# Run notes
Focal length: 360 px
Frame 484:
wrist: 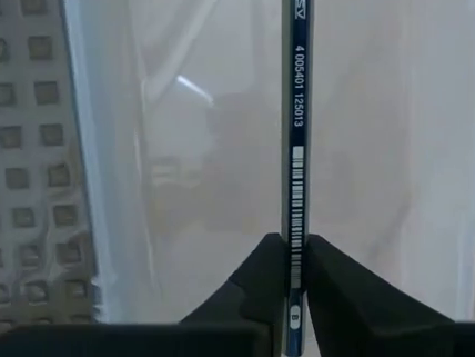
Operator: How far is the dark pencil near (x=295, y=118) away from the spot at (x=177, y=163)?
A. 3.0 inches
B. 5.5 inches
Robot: A.
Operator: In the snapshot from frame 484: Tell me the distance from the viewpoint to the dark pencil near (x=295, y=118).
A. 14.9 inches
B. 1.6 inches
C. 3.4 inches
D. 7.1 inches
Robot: C.
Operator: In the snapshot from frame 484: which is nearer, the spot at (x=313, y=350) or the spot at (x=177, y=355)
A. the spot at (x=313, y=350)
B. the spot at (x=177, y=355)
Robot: B.
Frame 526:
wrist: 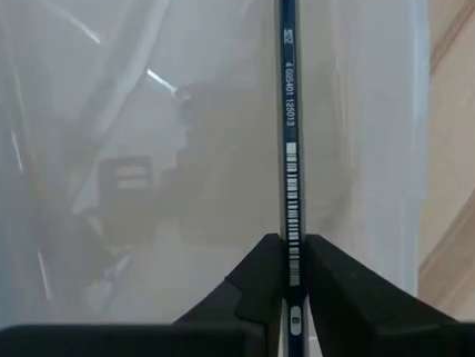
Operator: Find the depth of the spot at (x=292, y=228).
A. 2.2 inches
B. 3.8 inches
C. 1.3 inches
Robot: B.
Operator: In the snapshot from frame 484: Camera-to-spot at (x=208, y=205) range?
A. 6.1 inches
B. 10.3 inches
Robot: A.
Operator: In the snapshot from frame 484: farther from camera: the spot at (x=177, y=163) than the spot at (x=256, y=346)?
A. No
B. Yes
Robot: B.
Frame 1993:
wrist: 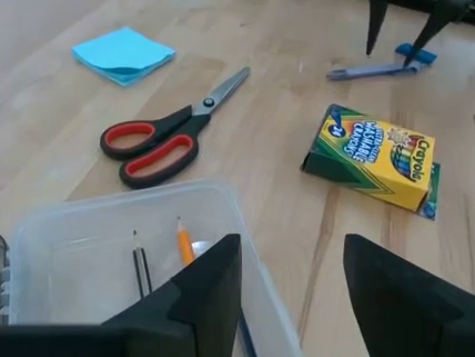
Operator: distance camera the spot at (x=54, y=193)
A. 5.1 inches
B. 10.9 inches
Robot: B.
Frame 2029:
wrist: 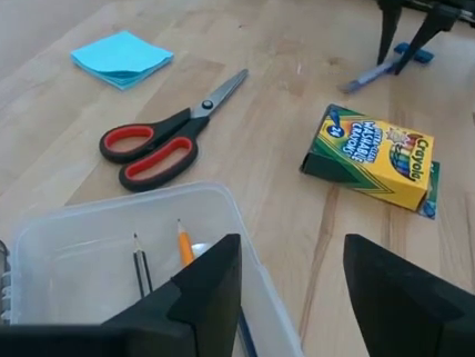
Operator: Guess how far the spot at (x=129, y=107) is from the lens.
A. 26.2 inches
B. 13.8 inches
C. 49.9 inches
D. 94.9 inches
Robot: B.
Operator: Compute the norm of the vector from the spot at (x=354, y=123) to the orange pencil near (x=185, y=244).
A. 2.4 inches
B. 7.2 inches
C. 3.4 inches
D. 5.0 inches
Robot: B.
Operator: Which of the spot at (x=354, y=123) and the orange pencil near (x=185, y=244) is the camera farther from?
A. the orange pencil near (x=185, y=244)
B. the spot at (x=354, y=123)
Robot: B.
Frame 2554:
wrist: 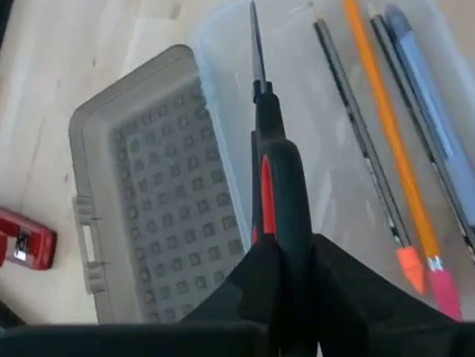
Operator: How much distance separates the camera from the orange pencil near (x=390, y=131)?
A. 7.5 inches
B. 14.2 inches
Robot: A.
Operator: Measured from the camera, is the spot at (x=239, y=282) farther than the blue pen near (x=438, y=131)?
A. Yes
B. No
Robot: B.
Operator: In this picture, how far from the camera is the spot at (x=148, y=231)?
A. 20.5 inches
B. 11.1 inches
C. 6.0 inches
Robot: B.
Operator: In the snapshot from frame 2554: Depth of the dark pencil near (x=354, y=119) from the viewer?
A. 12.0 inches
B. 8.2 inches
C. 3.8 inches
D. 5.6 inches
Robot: B.
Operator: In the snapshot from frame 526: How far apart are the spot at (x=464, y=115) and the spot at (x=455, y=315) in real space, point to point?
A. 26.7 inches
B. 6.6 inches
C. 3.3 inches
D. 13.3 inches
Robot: C.
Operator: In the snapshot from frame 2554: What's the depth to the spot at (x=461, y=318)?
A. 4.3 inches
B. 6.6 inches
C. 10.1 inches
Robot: B.
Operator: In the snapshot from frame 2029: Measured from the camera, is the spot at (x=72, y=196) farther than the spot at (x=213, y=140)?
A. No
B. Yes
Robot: A.
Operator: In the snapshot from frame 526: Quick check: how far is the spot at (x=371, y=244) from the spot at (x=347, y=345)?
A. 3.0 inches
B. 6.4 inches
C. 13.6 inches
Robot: A.
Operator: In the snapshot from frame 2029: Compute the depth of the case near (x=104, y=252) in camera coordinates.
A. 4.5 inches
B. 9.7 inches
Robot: B.
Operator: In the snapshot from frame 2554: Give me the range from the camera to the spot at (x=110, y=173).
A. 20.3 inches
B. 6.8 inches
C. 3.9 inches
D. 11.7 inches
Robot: D.
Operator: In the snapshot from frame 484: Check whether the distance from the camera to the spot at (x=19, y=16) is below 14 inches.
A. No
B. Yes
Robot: B.
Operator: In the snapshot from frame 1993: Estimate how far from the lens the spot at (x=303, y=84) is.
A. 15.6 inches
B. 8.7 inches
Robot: A.
